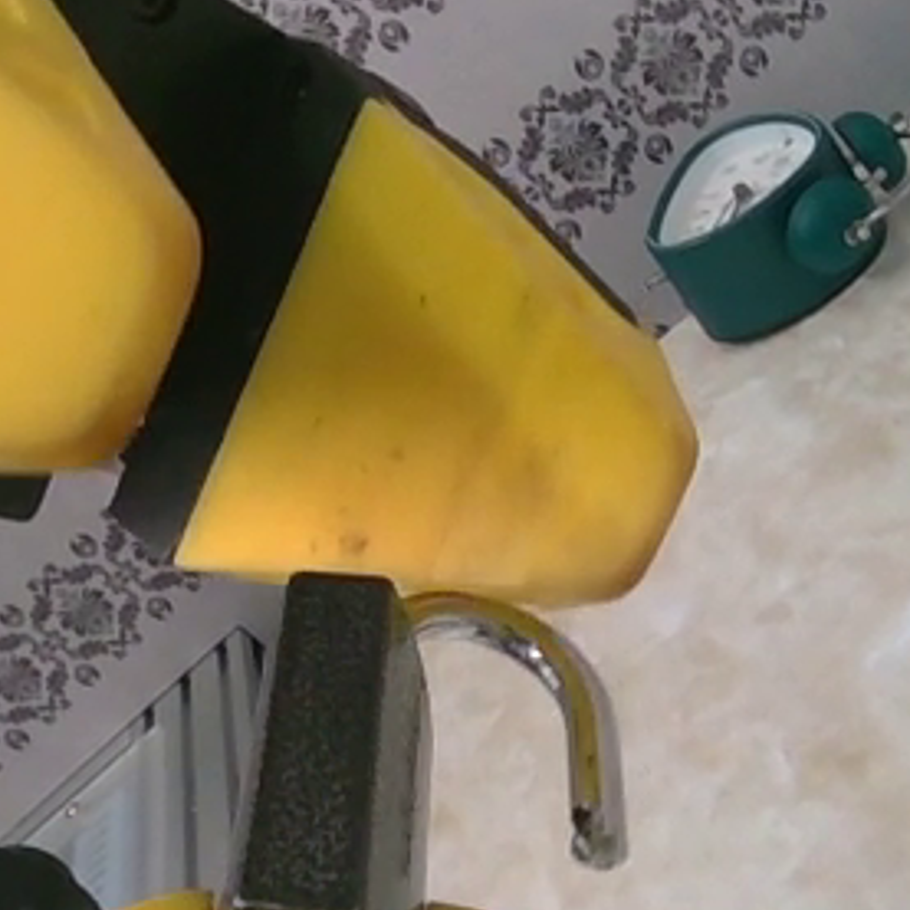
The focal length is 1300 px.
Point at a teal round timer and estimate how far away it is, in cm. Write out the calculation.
Pixel: (776, 208)
Opposite edges: (673, 281), (906, 126)
Span in pixels = sqrt((906 - 673)^2 + (281 - 126)^2) = 280 px
True span: about 10.7 cm
Distance = focal length * true span / span in pixels = 1300 * 10.7 / 280 = 49.7 cm
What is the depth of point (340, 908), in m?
0.07
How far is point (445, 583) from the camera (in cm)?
12.5
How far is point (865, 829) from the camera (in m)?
0.35
